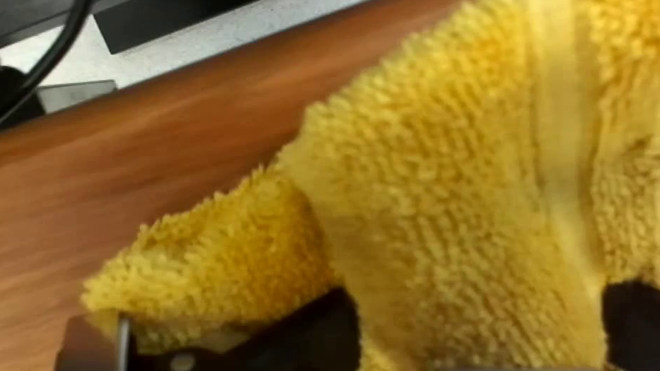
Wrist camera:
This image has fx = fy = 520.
The estimated depth of the spot at pixel (591, 167) from the camera is 0.119 m.
The depth at the spot at pixel (453, 153) is 0.114 m.
The spot at pixel (97, 214) appears at a camera distance of 0.140 m.
The Euclidean distance from the spot at pixel (436, 43) to the spot at pixel (40, 294) measures 0.122 m.
For the spot at pixel (539, 274) versus the spot at pixel (40, 294), the deeper object is the spot at pixel (40, 294).
Seen from the camera, the spot at pixel (515, 61) lies at a depth of 0.110 m.
